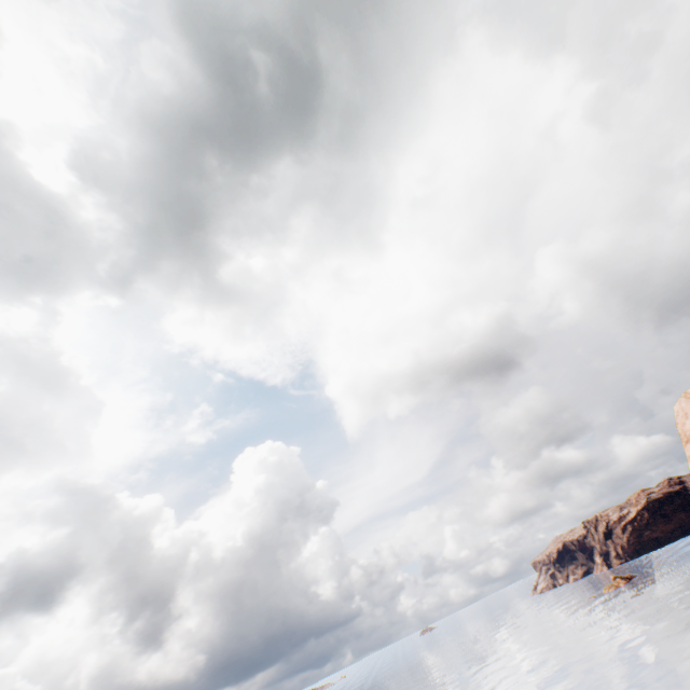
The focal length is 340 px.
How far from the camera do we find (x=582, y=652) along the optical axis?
50.3 metres

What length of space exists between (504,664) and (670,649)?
39.4 m

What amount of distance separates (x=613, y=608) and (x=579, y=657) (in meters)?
25.1

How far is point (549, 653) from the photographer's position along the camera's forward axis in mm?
57938

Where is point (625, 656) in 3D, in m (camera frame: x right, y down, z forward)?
(34.01, 37.67, 41.78)

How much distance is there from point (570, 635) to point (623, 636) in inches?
707

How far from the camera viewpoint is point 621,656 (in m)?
42.4

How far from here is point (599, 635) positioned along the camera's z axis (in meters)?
54.2

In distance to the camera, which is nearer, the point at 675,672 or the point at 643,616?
the point at 675,672

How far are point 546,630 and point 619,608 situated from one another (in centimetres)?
1986

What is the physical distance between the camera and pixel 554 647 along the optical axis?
60094 millimetres

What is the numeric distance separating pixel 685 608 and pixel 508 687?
2723 cm

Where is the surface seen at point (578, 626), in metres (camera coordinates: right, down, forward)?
(44.44, 53.68, 65.69)

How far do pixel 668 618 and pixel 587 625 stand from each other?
22.0 m

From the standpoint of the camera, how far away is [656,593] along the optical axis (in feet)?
203

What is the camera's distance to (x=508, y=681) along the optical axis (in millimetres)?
54062

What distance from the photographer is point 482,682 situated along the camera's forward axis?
6050 cm

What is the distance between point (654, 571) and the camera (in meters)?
79.9

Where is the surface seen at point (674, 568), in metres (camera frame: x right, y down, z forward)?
(70.11, 47.62, 73.44)
